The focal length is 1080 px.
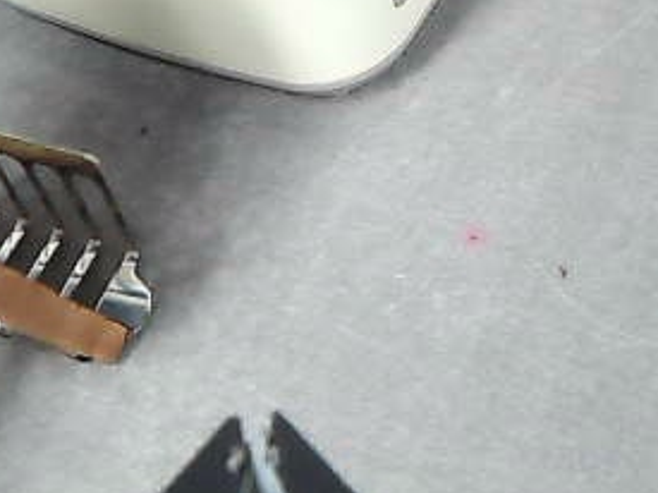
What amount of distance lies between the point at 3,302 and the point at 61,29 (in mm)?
224

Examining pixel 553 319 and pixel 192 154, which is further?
pixel 192 154

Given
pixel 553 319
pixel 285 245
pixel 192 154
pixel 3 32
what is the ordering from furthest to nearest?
1. pixel 3 32
2. pixel 192 154
3. pixel 285 245
4. pixel 553 319

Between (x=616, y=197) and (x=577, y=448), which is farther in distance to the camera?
(x=616, y=197)

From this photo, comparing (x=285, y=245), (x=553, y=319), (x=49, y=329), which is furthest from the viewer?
(x=285, y=245)

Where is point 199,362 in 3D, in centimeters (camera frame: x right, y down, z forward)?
(-5.2, 4.6, 42.8)

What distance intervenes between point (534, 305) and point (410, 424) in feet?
0.217

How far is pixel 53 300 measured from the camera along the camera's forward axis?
1.193 feet

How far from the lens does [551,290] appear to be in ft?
1.368

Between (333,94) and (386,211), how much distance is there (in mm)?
63

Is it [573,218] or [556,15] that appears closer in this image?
[573,218]

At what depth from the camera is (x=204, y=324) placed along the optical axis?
0.436 meters

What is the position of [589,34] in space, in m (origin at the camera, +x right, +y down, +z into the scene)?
(0.110, -0.090, 0.466)

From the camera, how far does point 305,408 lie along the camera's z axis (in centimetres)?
41.2

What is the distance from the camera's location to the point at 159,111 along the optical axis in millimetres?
488

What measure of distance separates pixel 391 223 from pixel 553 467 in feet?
0.381

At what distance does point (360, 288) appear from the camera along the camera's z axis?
0.431 meters

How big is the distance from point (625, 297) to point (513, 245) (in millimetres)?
46

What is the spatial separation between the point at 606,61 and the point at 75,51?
9.62 inches

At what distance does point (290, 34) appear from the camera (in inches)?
16.63

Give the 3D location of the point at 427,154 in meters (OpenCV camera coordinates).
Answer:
(0.041, -0.039, 0.454)

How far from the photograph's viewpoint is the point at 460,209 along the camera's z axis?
43.9cm

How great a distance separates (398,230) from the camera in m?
0.439
